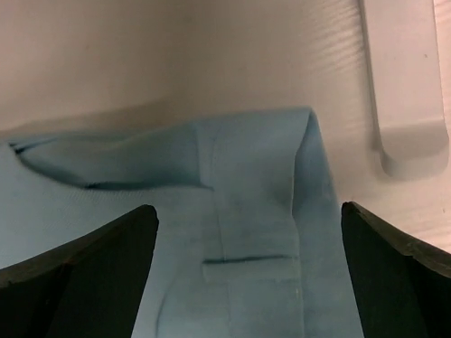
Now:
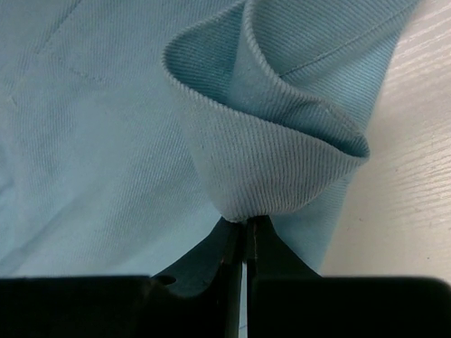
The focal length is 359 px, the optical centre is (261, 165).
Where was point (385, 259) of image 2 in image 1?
out of view
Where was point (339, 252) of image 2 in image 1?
out of view
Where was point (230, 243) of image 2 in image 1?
on the gripper
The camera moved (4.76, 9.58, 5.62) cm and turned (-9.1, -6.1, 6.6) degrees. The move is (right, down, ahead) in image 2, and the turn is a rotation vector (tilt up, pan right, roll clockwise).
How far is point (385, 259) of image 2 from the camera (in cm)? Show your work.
In image 1: out of view, so can't triangulate
Depth by eye ≈ 19.0 cm
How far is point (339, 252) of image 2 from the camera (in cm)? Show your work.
In image 1: out of view, so can't triangulate
Depth by eye ≈ 19.7 cm
